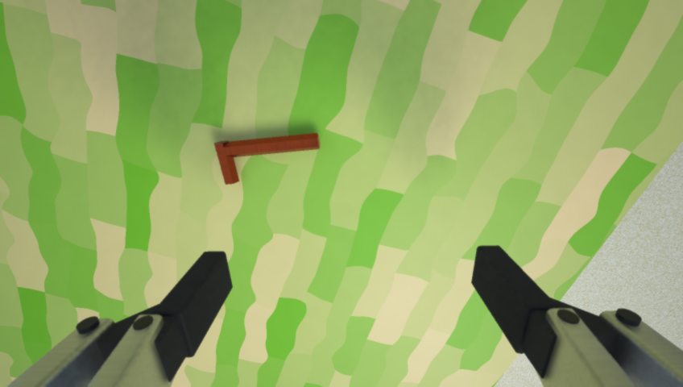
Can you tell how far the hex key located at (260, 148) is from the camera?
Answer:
around 0.133 m
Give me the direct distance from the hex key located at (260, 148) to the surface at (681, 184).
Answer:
around 1.699 m
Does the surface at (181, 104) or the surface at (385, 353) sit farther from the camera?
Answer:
the surface at (385, 353)
